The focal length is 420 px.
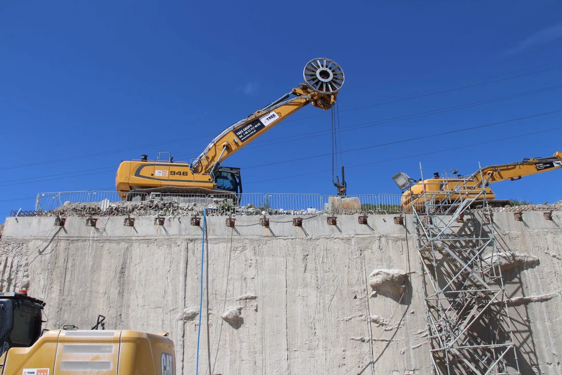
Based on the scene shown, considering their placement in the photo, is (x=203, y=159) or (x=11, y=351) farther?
(x=203, y=159)

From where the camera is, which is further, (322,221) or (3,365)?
(322,221)

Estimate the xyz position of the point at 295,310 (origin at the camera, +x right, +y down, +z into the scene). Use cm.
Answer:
(48, 409, 1391)

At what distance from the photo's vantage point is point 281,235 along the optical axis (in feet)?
49.5

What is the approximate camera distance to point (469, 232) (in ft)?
51.3

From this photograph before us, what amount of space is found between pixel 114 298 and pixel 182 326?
2.50 meters

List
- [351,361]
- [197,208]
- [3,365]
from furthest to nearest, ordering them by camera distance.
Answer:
1. [197,208]
2. [351,361]
3. [3,365]

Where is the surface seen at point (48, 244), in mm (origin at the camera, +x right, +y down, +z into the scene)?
(-8161, 2002, 14688)

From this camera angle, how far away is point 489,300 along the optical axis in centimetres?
1416

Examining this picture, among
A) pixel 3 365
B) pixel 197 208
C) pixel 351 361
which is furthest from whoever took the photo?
pixel 197 208

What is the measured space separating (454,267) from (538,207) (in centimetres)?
543

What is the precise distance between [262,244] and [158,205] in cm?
454

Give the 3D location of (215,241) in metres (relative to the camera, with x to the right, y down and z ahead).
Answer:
(-2.33, 1.92, 14.78)

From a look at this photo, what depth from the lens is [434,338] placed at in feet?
45.3

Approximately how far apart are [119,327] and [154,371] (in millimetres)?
7621

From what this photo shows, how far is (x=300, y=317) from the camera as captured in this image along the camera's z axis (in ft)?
45.3

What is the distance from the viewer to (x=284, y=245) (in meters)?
14.9

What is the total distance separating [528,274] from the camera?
15.2m

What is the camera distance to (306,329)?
1369 cm

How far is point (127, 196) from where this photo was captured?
17.5 meters

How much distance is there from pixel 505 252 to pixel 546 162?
6560 millimetres

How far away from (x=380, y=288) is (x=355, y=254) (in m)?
1.41
